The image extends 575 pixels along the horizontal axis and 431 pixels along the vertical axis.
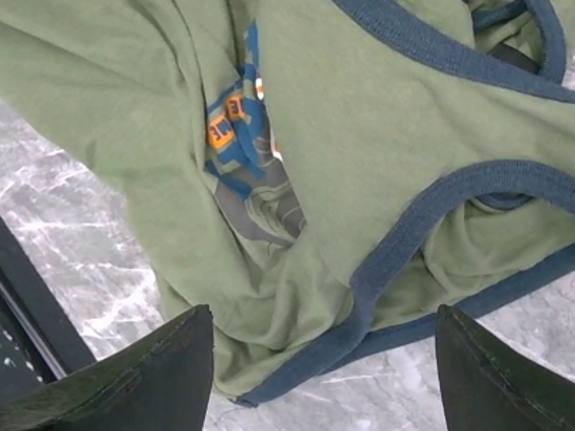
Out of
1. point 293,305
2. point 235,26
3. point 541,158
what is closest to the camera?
point 541,158

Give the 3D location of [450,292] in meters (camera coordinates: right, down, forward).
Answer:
(0.087, 0.041, 0.292)

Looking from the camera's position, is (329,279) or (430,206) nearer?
(430,206)

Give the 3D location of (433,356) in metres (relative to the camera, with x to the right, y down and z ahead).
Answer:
(0.088, 0.085, 0.328)

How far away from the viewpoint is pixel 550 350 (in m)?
0.32

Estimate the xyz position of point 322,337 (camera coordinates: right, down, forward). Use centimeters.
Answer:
(1.9, 6.7, 30.2)

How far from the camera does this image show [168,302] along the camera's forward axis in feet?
1.00

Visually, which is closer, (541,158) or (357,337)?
(541,158)

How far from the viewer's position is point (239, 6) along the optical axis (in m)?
0.28

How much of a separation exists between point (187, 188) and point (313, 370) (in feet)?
0.39

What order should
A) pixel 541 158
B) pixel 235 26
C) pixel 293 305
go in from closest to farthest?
pixel 541 158 → pixel 235 26 → pixel 293 305

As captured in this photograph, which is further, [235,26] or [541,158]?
[235,26]

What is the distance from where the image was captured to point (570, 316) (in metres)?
0.31

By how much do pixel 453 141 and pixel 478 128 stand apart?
0.01 m

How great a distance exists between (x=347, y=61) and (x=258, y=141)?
2.49 inches

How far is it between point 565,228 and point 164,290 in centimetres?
21.8

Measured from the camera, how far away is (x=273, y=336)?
301 millimetres

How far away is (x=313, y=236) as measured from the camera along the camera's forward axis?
270 mm

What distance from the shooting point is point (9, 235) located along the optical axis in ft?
1.10

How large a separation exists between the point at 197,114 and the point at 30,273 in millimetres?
149

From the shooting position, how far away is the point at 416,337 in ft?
1.04

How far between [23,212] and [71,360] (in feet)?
0.31

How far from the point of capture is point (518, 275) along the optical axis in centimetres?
30.2
